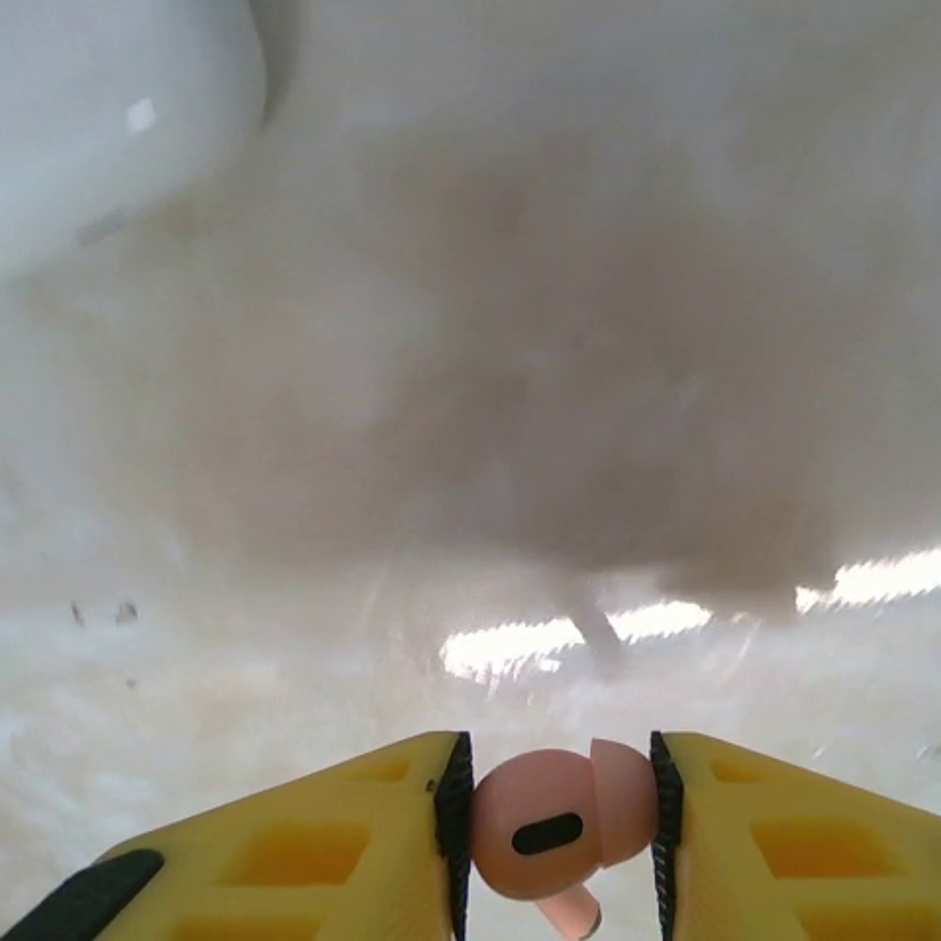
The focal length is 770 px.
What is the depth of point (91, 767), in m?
0.14
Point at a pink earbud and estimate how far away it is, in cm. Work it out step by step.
Pixel: (555, 814)
Edges: (513, 897), (608, 741)
Span in the image = sqrt((608 - 513)^2 + (897 - 741)^2) = 183 px
Physical span: about 2.0 cm
Distance from the camera = focal length * physical span / span in the image = 770 * 2.0 / 183 = 8.4 cm
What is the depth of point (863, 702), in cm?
11.7
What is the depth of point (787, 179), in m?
0.10
